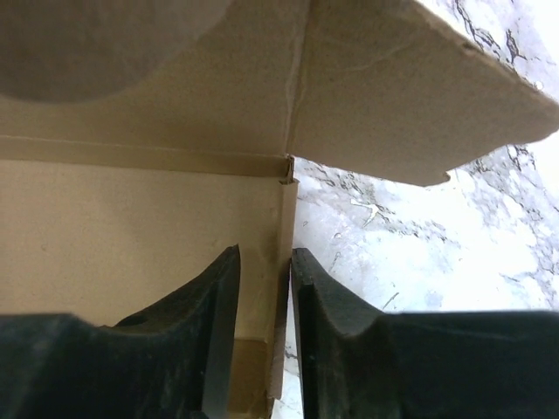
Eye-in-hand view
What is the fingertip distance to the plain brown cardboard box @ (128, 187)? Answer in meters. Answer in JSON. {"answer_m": 0.083}
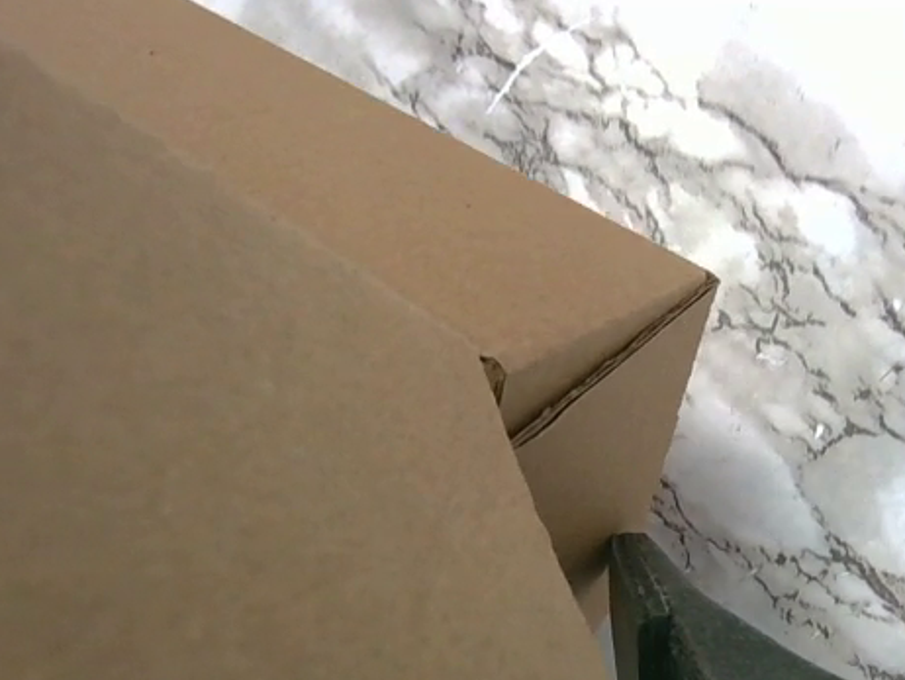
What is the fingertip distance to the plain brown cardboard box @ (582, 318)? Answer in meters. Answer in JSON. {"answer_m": 0.058}
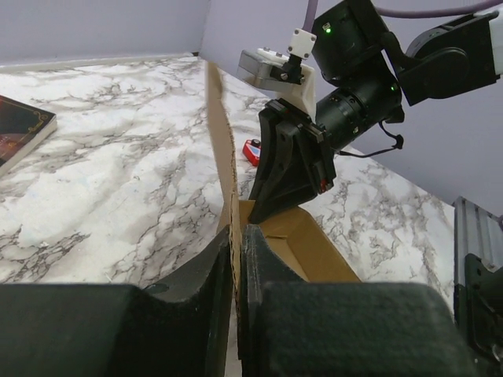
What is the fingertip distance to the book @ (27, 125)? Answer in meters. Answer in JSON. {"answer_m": 0.353}
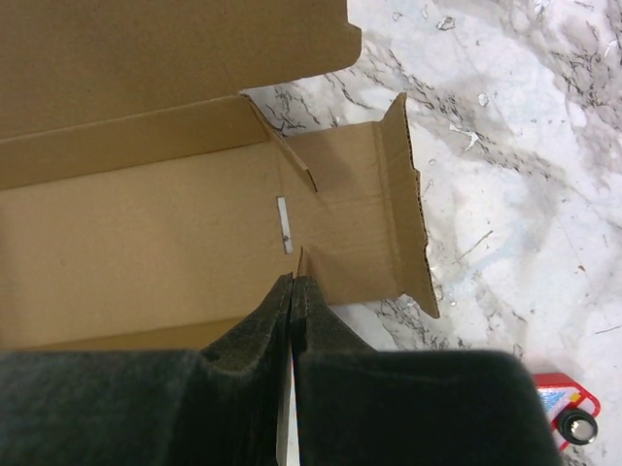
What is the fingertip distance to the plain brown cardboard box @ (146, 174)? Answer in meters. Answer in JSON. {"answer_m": 0.108}
